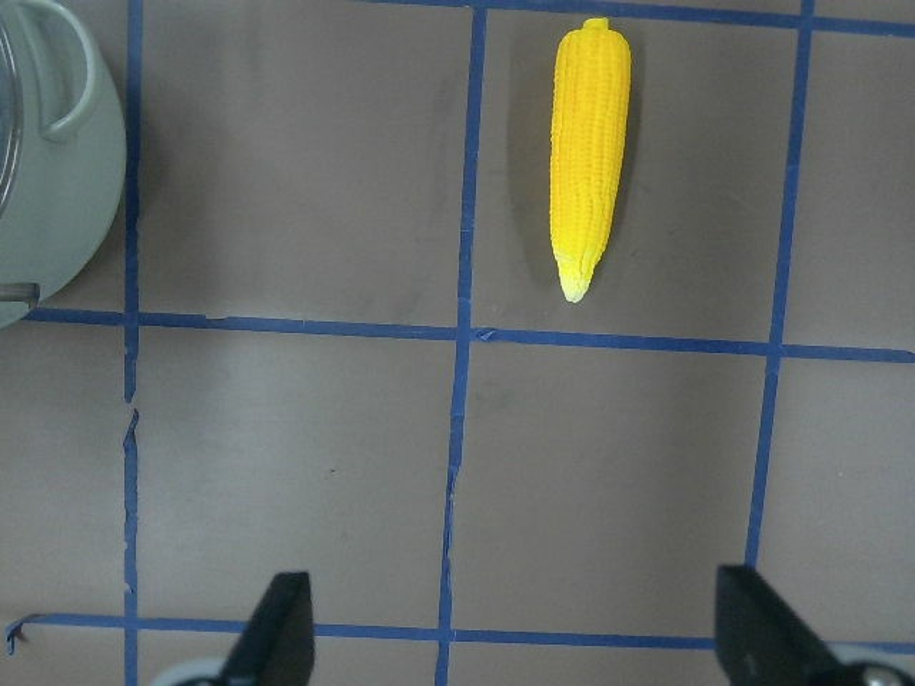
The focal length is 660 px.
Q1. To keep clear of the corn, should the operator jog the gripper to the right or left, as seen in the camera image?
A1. Left

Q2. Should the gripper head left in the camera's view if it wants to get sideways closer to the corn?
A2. No

